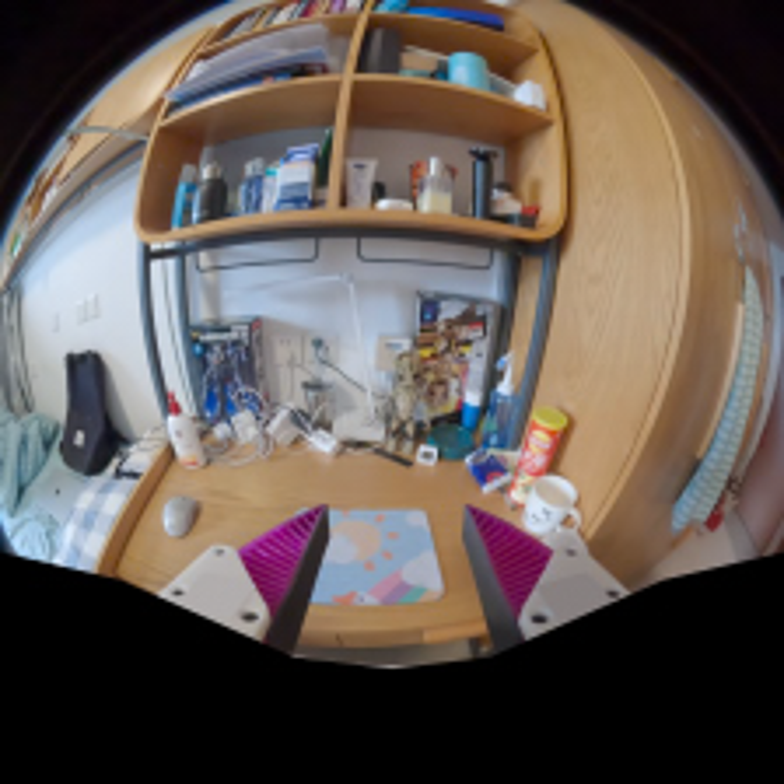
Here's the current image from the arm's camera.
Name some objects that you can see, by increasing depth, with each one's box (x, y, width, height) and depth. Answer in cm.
- black bottle: [192, 161, 36, 63]; 41.4 cm
- black bottle: [469, 147, 28, 73]; 42.1 cm
- white tube: [346, 158, 32, 48]; 44.4 cm
- blue spray bottle: [238, 158, 28, 56]; 45.3 cm
- white computer mouse: [164, 497, 36, 42]; 46.3 cm
- pastel mouse pad: [312, 508, 132, 98]; 47.3 cm
- white mug: [522, 476, 59, 60]; 50.2 cm
- red chip canister: [508, 406, 59, 102]; 50.3 cm
- blue spray bottle: [483, 354, 31, 94]; 75.7 cm
- white desk lamp: [252, 273, 133, 168]; 82.7 cm

